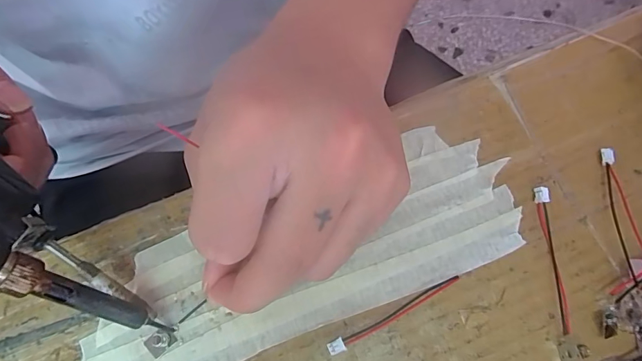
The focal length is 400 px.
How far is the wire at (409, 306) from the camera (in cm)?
17.1
